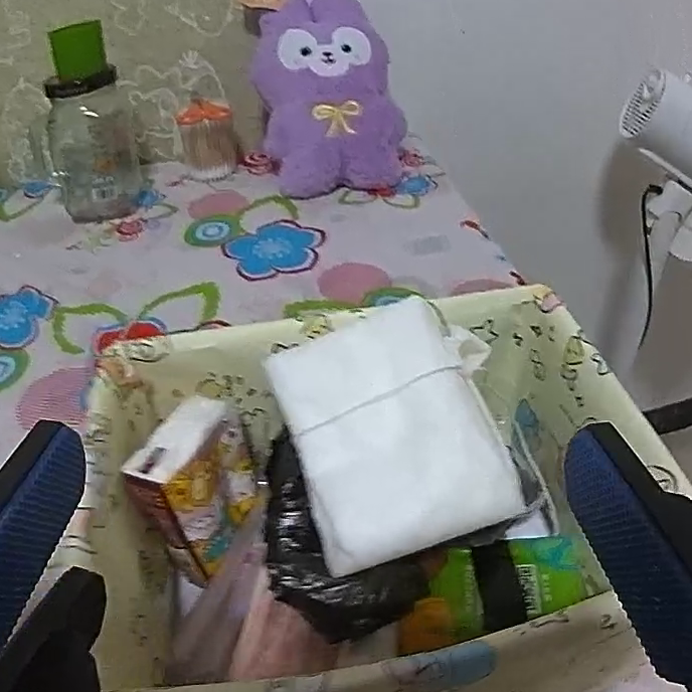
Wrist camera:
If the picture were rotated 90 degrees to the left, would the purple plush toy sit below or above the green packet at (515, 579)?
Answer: below
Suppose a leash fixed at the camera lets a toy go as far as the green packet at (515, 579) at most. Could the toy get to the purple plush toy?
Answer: no
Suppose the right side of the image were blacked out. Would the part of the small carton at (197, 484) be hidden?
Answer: no
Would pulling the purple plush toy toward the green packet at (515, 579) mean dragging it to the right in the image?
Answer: yes
